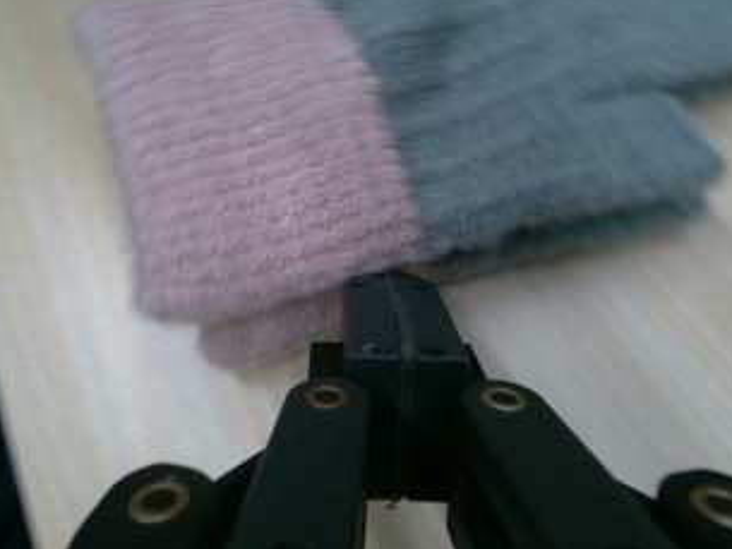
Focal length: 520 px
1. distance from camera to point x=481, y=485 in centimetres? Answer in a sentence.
The distance between the camera and point x=481, y=485 comes out to 6.2 centimeters.
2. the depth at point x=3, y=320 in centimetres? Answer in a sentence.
From the viewpoint of this photo, point x=3, y=320 is 13.1 centimeters away.
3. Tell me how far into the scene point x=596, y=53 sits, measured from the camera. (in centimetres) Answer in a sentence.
The z-distance from the camera to point x=596, y=53 is 13.4 centimeters.
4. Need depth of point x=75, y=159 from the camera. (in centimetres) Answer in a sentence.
The distance from the camera to point x=75, y=159 is 14.6 centimeters.
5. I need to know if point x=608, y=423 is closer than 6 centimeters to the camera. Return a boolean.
False
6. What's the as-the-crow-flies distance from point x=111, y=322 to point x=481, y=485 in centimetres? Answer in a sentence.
In the real scene, point x=111, y=322 and point x=481, y=485 are separated by 10.4 centimeters, point to point.
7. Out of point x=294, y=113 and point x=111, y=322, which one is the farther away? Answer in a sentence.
Out of point x=294, y=113 and point x=111, y=322, the one further from the camera is point x=111, y=322.
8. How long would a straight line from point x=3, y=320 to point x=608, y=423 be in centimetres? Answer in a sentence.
The 3D distance between point x=3, y=320 and point x=608, y=423 comes to 15.0 centimeters.
